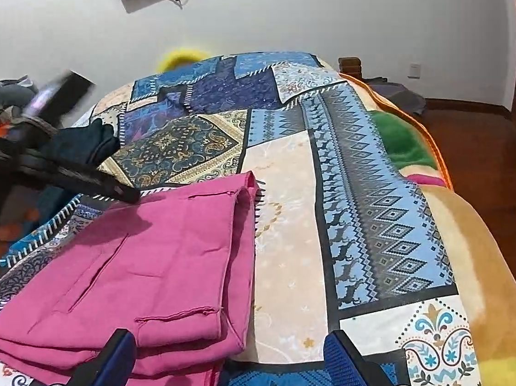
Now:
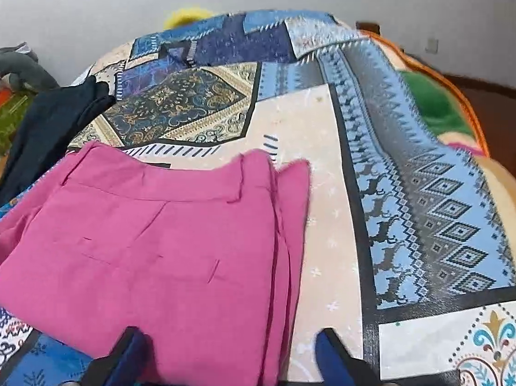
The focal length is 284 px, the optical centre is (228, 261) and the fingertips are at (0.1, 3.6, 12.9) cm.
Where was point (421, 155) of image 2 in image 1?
[377, 190]
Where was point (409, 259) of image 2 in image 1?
[362, 271]
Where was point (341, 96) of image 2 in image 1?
[318, 140]
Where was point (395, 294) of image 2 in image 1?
[351, 297]
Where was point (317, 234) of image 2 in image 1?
[294, 256]
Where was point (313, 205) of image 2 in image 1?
[291, 235]
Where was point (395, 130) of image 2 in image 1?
[362, 168]
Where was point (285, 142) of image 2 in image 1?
[271, 185]
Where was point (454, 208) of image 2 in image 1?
[399, 230]
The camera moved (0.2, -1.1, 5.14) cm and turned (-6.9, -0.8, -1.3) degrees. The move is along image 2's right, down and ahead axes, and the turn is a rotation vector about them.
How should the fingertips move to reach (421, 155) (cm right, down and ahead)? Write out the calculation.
Match in image 1: (377, 190)
Lens distortion: too large to triangulate
Depth by eye: about 14.1 cm
Right of the camera: about 12.4 cm
Down from the camera: about -6.8 cm
From the fingertips = (right, down, depth) - fingertips = (12.4, -6.8, 14.1) - (0.1, 3.6, 12.9) = (12.3, -10.4, 1.2) cm
Is that point where the fingertips would close? no
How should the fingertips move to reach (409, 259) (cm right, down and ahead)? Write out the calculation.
Match in image 1: (362, 271)
Lens distortion: too large to triangulate
Depth by eye: about 11.8 cm
Right of the camera: about 8.9 cm
Down from the camera: about -0.1 cm
From the fingertips = (right, down, depth) - fingertips = (8.9, -0.1, 11.8) - (0.1, 3.6, 12.9) = (8.8, -3.7, -1.1) cm
Is that point where the fingertips would close? no
